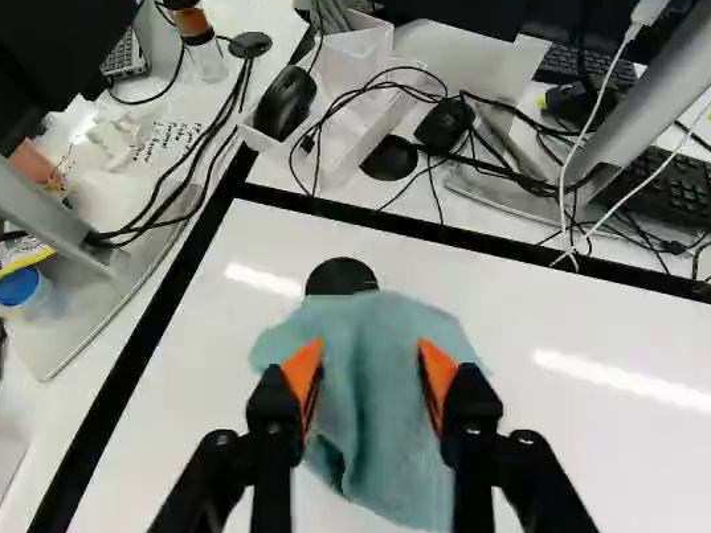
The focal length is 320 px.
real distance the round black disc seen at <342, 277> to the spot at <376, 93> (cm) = 26
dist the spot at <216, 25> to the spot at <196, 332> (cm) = 63
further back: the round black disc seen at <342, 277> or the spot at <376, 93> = spot at <376, 93>
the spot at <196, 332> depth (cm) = 36
